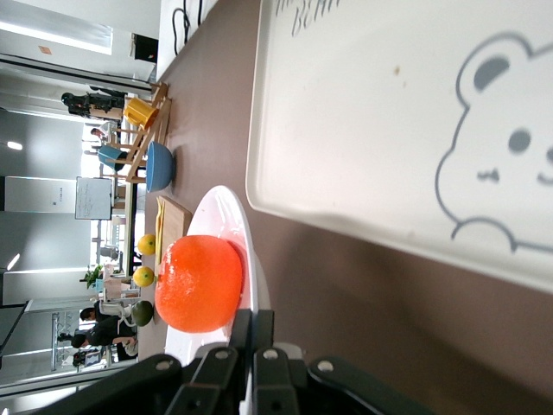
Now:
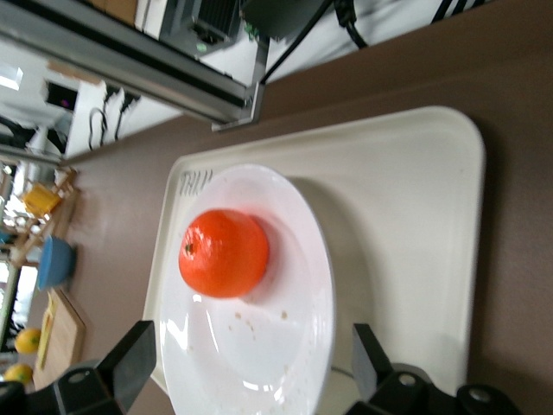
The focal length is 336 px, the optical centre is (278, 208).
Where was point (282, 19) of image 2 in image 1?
out of view
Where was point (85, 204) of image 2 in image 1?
[178, 108]
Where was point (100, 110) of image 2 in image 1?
[181, 8]
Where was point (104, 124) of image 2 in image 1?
[186, 20]
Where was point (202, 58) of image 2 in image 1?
out of view
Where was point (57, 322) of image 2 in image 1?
[166, 220]
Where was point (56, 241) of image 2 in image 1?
[158, 147]
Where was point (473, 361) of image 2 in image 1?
out of view
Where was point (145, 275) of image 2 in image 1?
[244, 129]
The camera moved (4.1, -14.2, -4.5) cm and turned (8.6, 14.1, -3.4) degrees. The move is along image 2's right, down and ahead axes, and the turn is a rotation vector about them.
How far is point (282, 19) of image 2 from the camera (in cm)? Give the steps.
Match in image 1: out of view, so can't triangulate
Depth by eye ≈ 30.4 cm
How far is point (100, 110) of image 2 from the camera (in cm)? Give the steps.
Match in image 1: (181, 8)
Lens distortion: small
With the camera's turn undone = (181, 8) rotated by (-8.6, -14.1, 3.4) degrees = (106, 48)
Disparity in y = 48 - 110 = -62 px
Pixels from centre = 48 - 208 = -160 px
Depth = (focal length × move down - pixels from centre × move ahead) / disparity = (336 × (-14.2) - (-160) × (-4.5)) / (-62) = (-4771.2 - 720) / (-62) = -5491.2 / (-62) = 88.6 cm
